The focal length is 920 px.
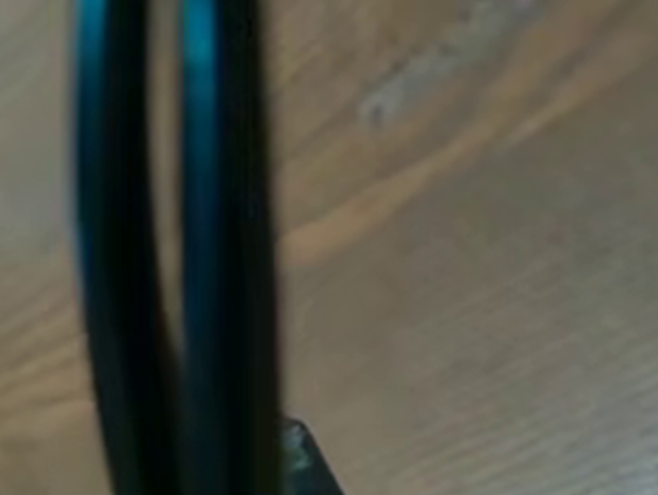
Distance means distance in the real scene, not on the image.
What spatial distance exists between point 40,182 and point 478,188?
26.0 centimetres

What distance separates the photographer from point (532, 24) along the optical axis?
34.0cm

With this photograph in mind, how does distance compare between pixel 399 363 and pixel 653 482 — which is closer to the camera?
pixel 653 482

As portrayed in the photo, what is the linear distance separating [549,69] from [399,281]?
101 mm

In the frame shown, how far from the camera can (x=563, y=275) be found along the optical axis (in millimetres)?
341

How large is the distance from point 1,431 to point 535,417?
326mm

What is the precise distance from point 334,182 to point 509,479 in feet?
0.44

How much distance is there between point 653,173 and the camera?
0.32 meters

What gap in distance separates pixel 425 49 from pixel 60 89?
221 mm

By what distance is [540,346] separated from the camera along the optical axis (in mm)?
347

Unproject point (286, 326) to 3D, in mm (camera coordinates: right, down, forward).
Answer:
(-20, 35, 410)

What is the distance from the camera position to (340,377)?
15.61 inches

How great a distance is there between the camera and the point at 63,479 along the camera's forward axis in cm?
50.1

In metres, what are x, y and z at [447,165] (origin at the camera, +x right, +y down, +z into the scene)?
(0.045, -0.032, 0.362)

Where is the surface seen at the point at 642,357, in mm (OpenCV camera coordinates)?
(105, 37, 328)

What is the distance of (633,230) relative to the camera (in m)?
0.33

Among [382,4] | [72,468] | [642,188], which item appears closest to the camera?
[642,188]

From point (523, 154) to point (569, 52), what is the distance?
4.0 cm

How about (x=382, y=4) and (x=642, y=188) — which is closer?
(x=642, y=188)

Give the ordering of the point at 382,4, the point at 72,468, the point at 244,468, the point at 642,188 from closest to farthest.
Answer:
the point at 244,468, the point at 642,188, the point at 382,4, the point at 72,468

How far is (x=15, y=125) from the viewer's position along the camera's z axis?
50.9 centimetres

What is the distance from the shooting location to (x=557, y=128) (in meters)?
0.34

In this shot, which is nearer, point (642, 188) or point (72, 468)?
point (642, 188)
